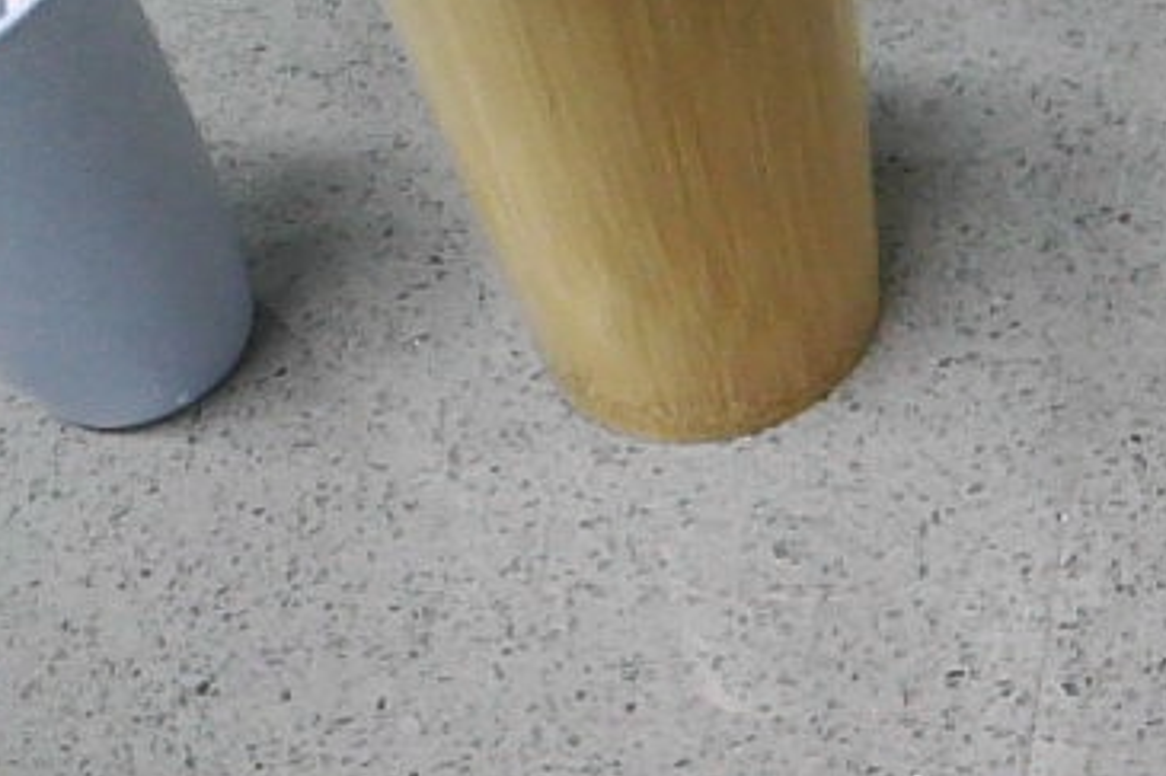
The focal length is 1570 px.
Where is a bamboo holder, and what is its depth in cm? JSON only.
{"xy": [624, 14], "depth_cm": 24.0}
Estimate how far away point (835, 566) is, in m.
0.315
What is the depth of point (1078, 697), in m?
0.294
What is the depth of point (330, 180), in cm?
39.4
